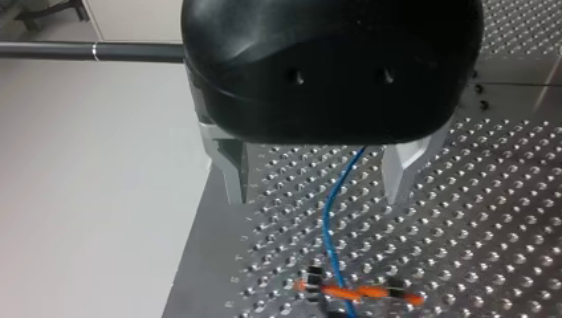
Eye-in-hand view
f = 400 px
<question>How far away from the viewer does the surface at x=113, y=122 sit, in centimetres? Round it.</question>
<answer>156 centimetres or so.</answer>
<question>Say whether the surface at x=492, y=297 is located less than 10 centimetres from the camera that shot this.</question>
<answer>nope</answer>
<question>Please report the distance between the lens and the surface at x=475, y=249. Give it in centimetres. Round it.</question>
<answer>Maybe 33 centimetres.</answer>
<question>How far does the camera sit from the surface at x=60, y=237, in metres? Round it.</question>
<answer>I'd estimate 1.22 metres.</answer>
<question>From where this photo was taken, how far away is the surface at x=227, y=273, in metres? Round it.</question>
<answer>0.33 metres from the camera.</answer>
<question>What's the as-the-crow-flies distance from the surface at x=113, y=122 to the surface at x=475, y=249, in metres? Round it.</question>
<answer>Close to 1.50 metres.</answer>
